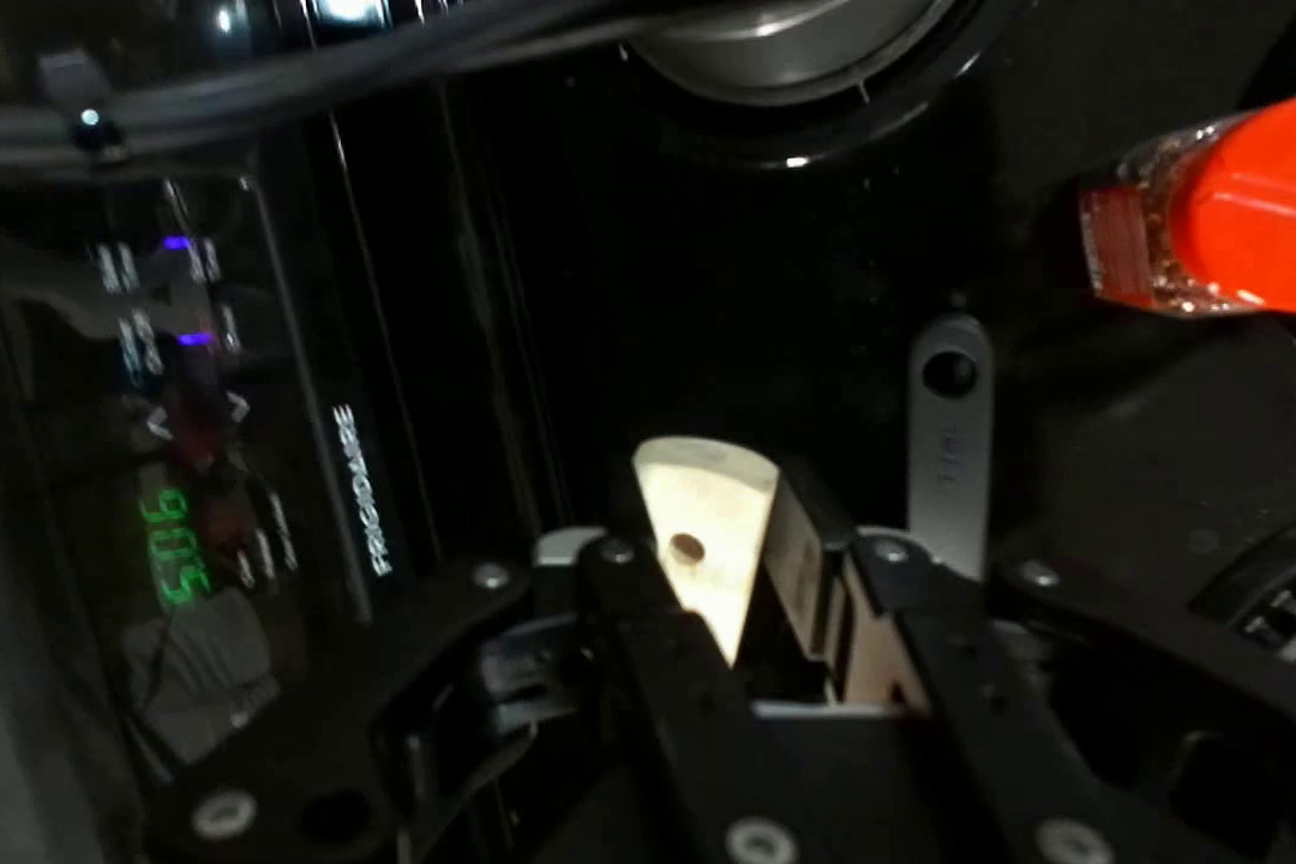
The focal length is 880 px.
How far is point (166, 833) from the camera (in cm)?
7.6
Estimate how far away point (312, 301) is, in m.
0.321
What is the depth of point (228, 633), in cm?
29.6
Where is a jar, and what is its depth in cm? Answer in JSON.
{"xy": [1247, 210], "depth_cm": 23.6}
